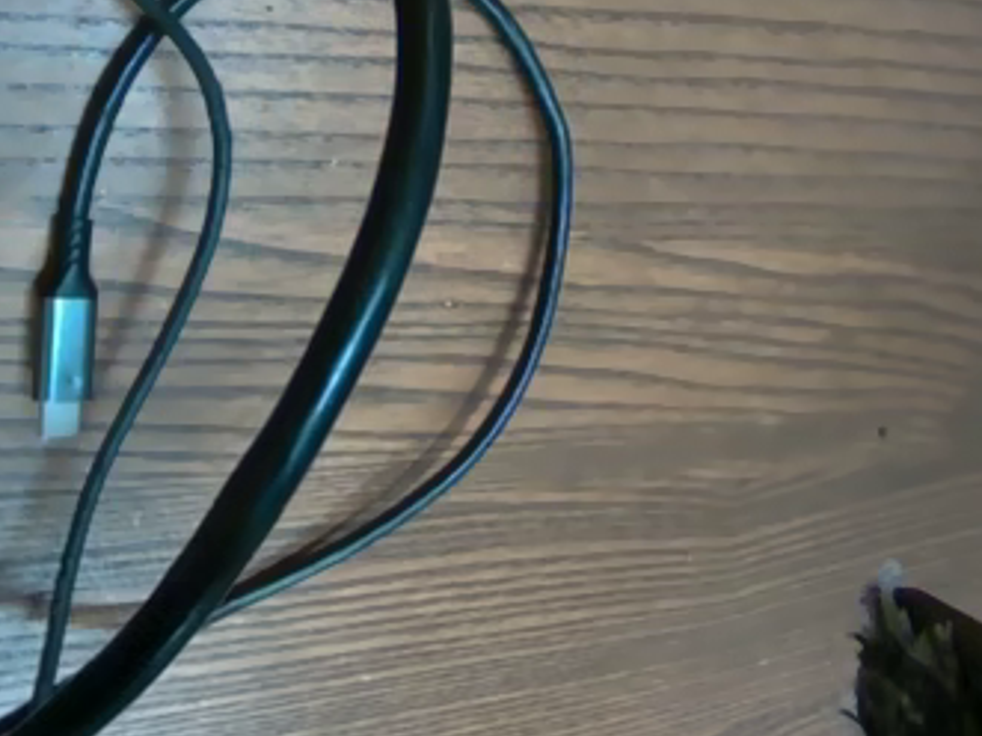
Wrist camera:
How far does the hand need to go straight ahead to be even with the small silver plug at pixel (x=63, y=348) in millimeters?

That'd be 91 mm.

For this frame, decide whether the end effector is aligned with the small silver plug at pixel (x=63, y=348) to within 34 mm.

No.

